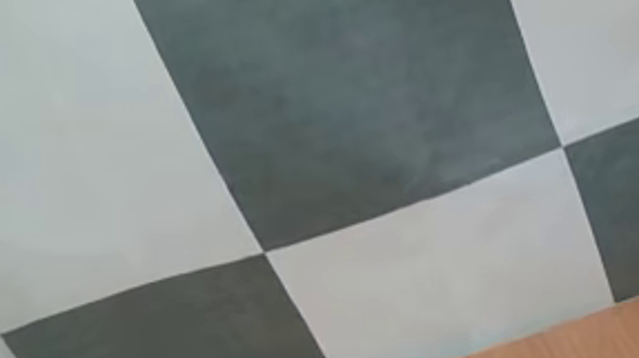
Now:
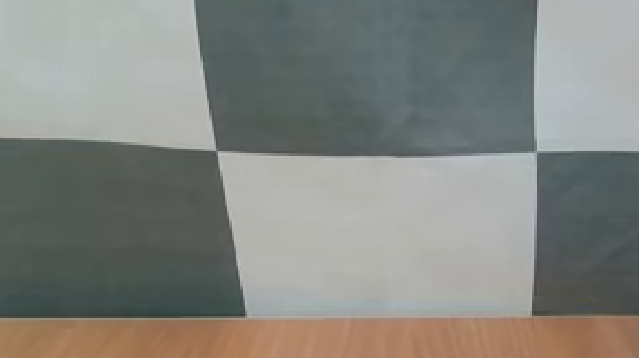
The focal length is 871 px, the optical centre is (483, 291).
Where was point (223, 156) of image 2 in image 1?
[272, 255]
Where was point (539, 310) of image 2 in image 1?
[621, 296]
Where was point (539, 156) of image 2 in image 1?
[567, 149]
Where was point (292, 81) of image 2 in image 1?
[309, 163]
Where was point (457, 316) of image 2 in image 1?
[543, 329]
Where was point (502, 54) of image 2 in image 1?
[495, 65]
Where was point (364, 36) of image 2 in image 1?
[359, 97]
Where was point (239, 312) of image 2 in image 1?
out of view
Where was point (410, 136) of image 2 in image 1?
[437, 174]
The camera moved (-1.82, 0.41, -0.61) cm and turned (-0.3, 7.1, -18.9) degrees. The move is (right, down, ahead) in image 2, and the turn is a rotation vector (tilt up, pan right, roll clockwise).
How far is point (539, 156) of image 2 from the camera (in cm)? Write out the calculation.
Same point in image 1: (567, 149)
Lens distortion: small
Without the rotation = (567, 149) rotated by (0.3, -7.1, 18.9) degrees = (503, 163)
Parallax in x = 503 − 539 = -36 px
Pixels from centre = 503 − 483 = 20 px
Depth = (focal length × move right − pixels from centre × move ahead) / parallax = (871 × (-1.82) − 20 × (-0.61)) / (-36) = (-1585.22 − (-12.2)) / (-36) = -1573.02 / (-36) = 43.7 cm
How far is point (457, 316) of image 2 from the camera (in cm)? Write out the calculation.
Same point in image 1: (543, 329)
Lens distortion: small
Without the rotation = (543, 329) rotated by (0.3, -7.1, 18.9) degrees = (422, 324)
Parallax in x = 422 − 457 = -35 px
Pixels from centre = 422 − 483 = -61 px
Depth = (focal length × move right − pixels from centre × move ahead) / parallax = (871 × (-1.82) − (-61) × (-0.61)) / (-35) = (-1585.22 − 37.21) / (-35) = -1622.43 / (-35) = 46.4 cm
